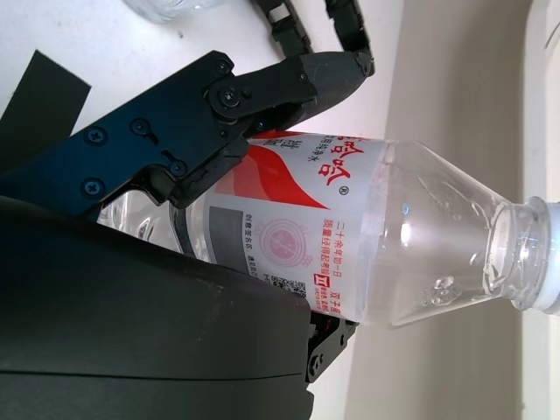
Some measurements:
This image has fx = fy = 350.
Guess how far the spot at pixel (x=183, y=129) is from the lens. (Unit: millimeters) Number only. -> 78
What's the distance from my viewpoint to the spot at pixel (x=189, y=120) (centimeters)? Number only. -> 8
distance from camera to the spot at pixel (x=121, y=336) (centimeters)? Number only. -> 6
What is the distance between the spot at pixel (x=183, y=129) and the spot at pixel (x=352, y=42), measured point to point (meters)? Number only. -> 0.33
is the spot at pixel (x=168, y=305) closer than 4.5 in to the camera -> yes
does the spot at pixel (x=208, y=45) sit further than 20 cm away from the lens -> yes
